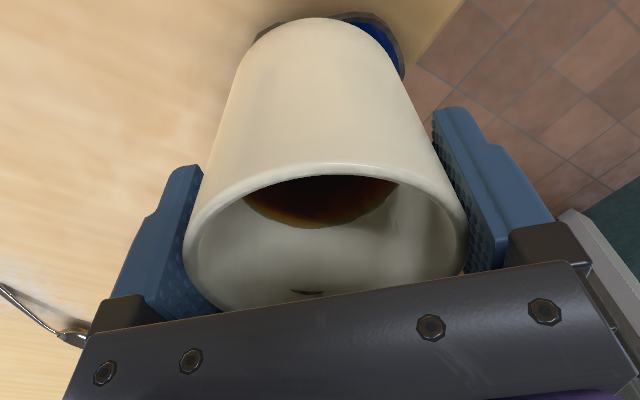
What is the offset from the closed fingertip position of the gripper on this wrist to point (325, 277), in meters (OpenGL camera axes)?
(0.001, -0.039, -0.011)

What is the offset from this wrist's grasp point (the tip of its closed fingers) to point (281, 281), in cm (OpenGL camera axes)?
(-1.6, -3.9, -0.6)

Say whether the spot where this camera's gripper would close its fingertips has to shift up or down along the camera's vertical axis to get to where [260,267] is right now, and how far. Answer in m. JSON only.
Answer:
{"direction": "down", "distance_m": 0.033}

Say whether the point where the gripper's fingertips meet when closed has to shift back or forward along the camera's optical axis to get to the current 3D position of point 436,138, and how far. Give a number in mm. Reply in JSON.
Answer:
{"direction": "back", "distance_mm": 21}

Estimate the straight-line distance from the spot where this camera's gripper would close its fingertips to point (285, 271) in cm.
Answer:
4.0

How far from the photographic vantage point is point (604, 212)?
5.260ft

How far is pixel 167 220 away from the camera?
10.5cm

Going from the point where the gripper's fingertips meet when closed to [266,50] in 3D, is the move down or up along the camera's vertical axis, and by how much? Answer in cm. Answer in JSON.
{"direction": "up", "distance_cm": 4.6}

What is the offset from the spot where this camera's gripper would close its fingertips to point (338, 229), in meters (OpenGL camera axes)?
(0.007, -0.021, -0.026)

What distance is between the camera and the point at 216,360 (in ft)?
0.212

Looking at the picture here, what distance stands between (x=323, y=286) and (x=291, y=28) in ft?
0.324

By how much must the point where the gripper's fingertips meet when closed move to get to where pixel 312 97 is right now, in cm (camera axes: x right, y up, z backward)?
(-0.3, 1.9, 3.7)

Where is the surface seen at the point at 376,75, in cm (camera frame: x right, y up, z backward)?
(1.8, 3.9, -11.2)

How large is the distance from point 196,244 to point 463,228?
68 millimetres

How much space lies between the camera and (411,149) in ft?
0.284

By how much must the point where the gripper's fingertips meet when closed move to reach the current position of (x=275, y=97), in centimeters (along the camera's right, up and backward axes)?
(-1.3, 2.0, 3.2)

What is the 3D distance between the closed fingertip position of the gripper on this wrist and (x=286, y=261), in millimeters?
38

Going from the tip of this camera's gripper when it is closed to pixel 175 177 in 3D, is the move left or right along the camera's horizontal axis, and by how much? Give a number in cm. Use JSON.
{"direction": "left", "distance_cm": 4.9}

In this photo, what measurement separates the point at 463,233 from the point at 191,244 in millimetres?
69

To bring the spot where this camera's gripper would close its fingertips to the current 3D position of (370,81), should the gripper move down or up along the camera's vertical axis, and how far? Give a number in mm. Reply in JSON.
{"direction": "up", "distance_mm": 27}
